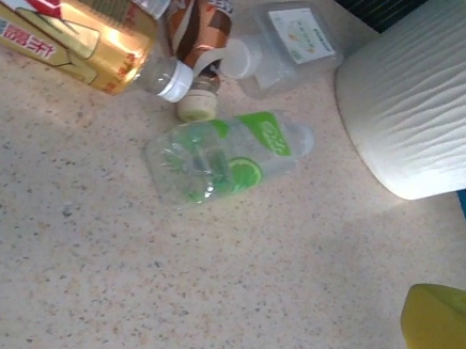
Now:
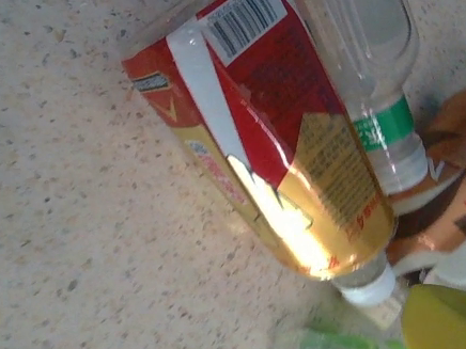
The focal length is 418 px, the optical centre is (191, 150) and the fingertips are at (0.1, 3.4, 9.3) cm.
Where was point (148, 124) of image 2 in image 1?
out of view
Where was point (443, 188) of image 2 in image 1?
[190, 9]
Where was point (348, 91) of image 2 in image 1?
out of view
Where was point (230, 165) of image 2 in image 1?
[24, 18]
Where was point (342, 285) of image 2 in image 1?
[158, 90]
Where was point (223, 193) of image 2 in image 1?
[41, 61]
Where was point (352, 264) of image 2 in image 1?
[143, 53]
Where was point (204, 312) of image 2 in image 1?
[83, 157]
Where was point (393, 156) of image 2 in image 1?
out of view
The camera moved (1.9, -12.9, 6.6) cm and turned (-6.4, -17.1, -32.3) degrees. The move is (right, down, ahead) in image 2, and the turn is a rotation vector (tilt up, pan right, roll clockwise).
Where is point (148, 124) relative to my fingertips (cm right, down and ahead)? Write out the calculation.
In image 1: out of view, so can't triangulate
Depth by eye: about 20.4 cm
Right of the camera = (x - centre x) * depth / focal length = (148 - 191) * 20.4 / 418 = -2.1 cm
Down from the camera = (y - centre y) * depth / focal length = (124 - 150) * 20.4 / 418 = -1.3 cm
From the fingertips = (right, down, depth) - fingertips = (-2.1, -1.3, 20.4) - (0.1, 3.4, 9.3) = (-2.2, -4.7, 11.1) cm
Between the fingers? no
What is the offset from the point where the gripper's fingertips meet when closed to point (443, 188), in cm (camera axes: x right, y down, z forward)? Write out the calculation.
In image 1: (190, 9)
Lens distortion: small
Without the rotation = (190, 9) rotated by (6.4, 17.1, 32.3) degrees = (416, 5)
Disparity in y = 5 - 188 = -183 px
Pixels from centre = 5 - 150 = -145 px
Depth = (focal length * move down - pixels from centre * move ahead) / disparity = (418 * (-12.9) - (-145) * 6.6) / (-183) = (-5392.2 - (-957)) / (-183) = -4435.2 / (-183) = 24.2 cm
Right of the camera: about 14.8 cm
Down from the camera: about 2.2 cm
From the fingertips = (right, down, depth) - fingertips = (14.8, 2.2, 24.2) - (0.1, 3.4, 9.3) = (14.7, -1.2, 14.9) cm
Between the fingers? no
